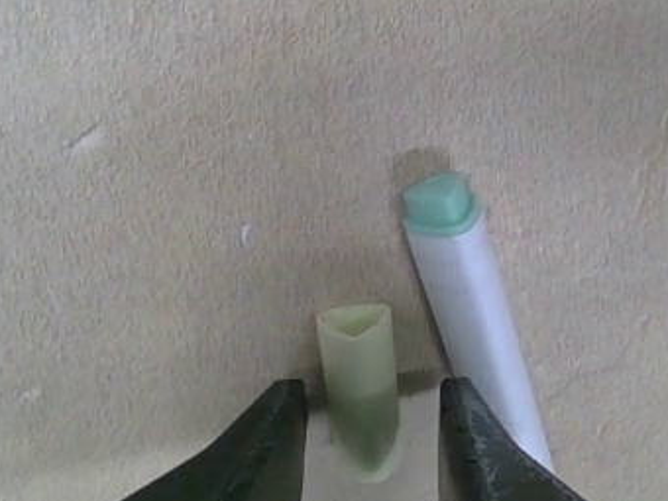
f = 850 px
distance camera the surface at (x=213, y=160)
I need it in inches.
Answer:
Estimated at 5.4 in.
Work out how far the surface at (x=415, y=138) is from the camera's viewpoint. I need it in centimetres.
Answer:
That's 13.9 cm.
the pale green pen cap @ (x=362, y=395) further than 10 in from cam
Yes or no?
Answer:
No
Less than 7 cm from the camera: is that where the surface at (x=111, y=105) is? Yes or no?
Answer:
No
